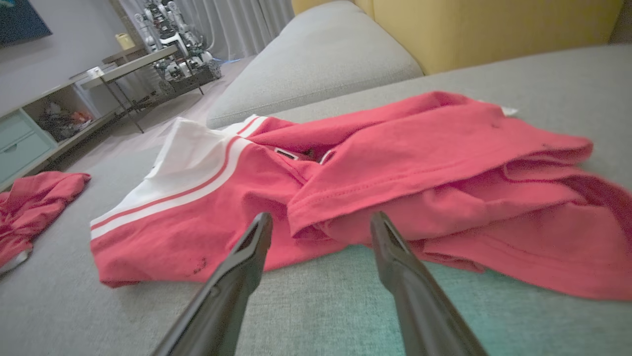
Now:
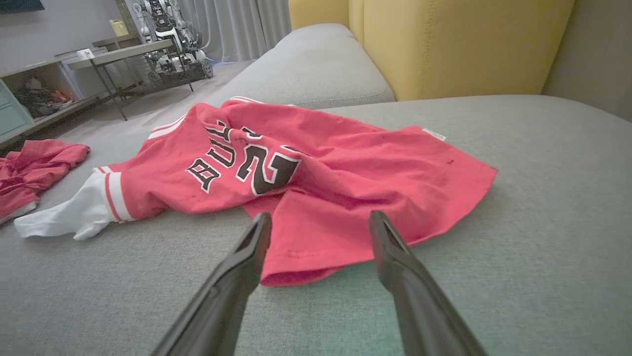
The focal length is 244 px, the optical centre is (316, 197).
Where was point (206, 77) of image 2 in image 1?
[215, 78]
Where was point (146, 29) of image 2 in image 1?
[150, 39]
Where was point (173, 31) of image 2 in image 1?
[176, 37]
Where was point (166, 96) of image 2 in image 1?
[178, 103]
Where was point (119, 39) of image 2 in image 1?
[126, 53]
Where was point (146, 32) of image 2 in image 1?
[151, 42]
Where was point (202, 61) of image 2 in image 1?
[209, 62]
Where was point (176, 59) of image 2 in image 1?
[183, 64]
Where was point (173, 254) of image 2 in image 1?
[165, 329]
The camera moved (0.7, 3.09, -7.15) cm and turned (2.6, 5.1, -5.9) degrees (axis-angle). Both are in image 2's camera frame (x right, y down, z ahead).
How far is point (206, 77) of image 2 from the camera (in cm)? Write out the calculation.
In image 1: (215, 78)
Lens distortion: small
Without the rotation = (215, 78) rotated by (-2.6, -5.1, 5.9) degrees = (204, 76)
Parallax in x = 204 - 206 = -2 px, too small to triangulate
Depth by eye ~ 273.0 cm
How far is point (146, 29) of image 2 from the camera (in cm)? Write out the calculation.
In image 1: (150, 39)
Lens distortion: small
Without the rotation = (150, 39) rotated by (-2.6, -5.1, 5.9) degrees = (140, 27)
Parallax in x = 140 - 146 = -6 px, too small to triangulate
Depth by eye ~ 235.7 cm
